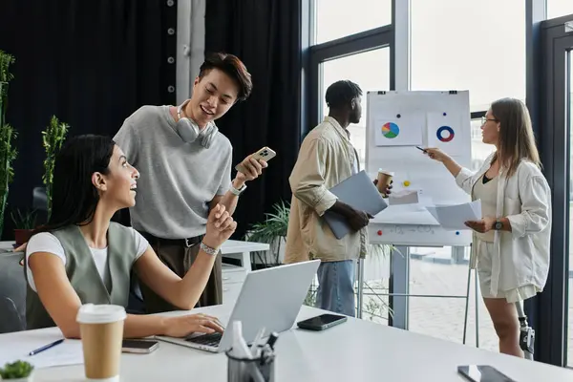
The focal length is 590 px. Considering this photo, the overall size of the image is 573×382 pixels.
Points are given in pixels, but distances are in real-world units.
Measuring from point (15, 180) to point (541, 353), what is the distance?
10.5 ft

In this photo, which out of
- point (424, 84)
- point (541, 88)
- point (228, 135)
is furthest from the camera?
point (228, 135)

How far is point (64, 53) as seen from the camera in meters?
3.95

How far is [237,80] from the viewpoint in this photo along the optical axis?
2.03 metres

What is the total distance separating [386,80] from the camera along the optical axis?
3756 mm

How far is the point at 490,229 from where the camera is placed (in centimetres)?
253

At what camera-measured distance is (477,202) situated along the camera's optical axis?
2.60 m

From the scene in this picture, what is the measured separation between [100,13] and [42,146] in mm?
1031

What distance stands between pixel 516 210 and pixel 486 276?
0.31 meters

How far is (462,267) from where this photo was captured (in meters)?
3.37

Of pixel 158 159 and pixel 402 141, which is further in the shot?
pixel 402 141

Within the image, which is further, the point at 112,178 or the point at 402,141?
the point at 402,141

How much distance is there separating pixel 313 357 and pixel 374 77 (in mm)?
2885

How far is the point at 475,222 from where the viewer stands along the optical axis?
2.56 m

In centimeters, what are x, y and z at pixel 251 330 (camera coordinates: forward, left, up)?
(126, 7, -30)

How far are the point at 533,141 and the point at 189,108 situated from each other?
155 centimetres

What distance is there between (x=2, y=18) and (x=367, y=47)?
232cm

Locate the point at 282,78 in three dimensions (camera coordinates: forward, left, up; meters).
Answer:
(4.16, 0.03, 0.79)

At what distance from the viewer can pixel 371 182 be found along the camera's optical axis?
2.72 metres

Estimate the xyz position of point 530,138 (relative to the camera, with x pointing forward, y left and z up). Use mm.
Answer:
(2611, -1083, 231)

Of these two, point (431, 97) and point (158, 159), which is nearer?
point (158, 159)

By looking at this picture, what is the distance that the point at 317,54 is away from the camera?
4129mm

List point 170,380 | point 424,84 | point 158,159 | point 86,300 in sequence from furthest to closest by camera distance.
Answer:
point 424,84, point 158,159, point 86,300, point 170,380
